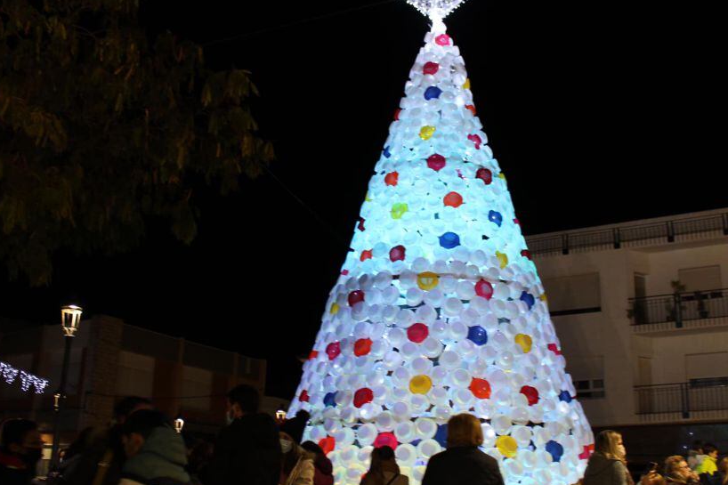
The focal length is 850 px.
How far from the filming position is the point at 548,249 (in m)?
25.4

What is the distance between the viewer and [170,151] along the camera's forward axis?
7.80 metres

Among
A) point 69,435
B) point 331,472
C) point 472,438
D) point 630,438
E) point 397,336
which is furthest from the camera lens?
point 69,435

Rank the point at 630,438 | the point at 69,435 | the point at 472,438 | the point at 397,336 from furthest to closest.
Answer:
the point at 69,435
the point at 630,438
the point at 397,336
the point at 472,438

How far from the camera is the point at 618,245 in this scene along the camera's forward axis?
2462 centimetres

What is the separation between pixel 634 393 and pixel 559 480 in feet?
49.8

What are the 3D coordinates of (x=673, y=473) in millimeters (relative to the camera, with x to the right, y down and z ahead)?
(2708, 2025, 7383)

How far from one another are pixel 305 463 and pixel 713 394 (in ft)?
60.2

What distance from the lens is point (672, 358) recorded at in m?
23.5

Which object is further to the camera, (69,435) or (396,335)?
(69,435)

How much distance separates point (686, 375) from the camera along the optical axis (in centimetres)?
2311

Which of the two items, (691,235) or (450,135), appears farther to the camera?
(691,235)

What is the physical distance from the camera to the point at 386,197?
9.31 meters

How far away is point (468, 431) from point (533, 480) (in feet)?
9.55

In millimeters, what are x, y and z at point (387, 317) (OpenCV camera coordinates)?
(238, 753, 8592)

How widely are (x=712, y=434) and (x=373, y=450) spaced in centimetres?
1730

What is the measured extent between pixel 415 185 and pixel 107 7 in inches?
138

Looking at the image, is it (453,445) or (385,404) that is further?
(385,404)

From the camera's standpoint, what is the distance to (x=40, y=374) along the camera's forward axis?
3329cm

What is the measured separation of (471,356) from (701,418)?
15721 mm

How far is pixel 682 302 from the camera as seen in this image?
926 inches

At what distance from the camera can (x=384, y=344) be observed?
8.52 m

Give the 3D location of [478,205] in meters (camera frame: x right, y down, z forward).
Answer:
(1.21, -0.40, 9.05)
